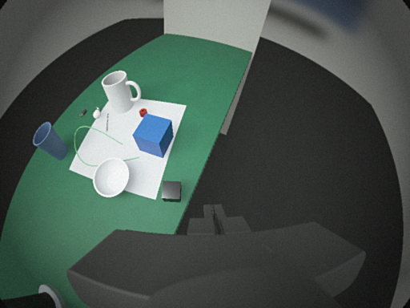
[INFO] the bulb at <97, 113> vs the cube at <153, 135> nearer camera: the cube
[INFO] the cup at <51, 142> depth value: 24.5 cm
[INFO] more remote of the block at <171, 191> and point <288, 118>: point <288, 118>
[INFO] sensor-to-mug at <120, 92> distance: 33.8 cm
